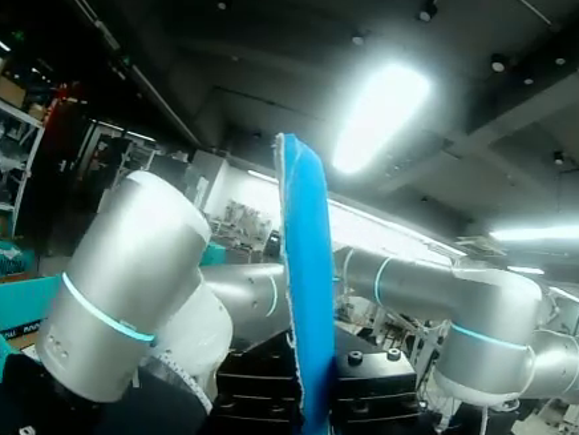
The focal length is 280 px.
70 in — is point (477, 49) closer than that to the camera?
yes

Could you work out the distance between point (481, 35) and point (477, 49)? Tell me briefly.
Around 4.6 in.

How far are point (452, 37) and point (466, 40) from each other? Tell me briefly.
About 3.4 in apart.

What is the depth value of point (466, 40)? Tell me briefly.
Around 42.2 in.

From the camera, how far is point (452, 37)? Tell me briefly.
43.9 in from the camera.

